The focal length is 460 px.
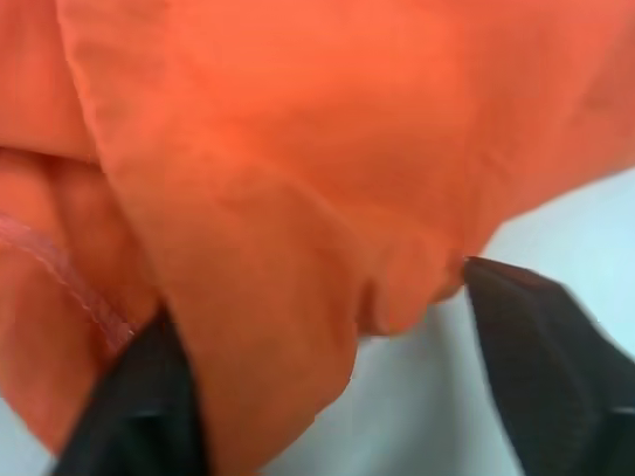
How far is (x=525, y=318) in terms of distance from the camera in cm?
7.5

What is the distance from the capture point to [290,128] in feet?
0.26

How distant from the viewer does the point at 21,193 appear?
3.28 inches

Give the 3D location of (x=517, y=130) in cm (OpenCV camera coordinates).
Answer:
(4.2, -2.3, 9.7)

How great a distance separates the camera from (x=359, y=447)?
0.10 metres

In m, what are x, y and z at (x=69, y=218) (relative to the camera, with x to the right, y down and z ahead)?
(-0.046, -0.004, 0.084)

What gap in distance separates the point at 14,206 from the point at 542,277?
0.315 feet

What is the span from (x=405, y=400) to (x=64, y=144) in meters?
0.08

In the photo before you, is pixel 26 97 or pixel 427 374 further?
pixel 427 374

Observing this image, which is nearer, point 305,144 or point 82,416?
point 82,416

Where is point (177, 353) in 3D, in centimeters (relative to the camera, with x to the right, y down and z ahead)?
(-1.8, 1.5, 6.0)

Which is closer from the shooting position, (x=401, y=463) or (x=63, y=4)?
(x=63, y=4)

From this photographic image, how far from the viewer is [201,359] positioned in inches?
2.46

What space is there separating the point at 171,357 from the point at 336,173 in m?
0.04

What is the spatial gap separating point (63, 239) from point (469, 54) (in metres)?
0.09

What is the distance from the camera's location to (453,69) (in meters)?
0.09

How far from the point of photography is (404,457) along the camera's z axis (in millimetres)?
96

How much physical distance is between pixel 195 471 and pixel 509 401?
5.4 centimetres

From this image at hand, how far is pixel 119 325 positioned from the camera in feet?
0.27

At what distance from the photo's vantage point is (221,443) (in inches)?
2.53

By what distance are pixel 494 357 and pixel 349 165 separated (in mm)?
45
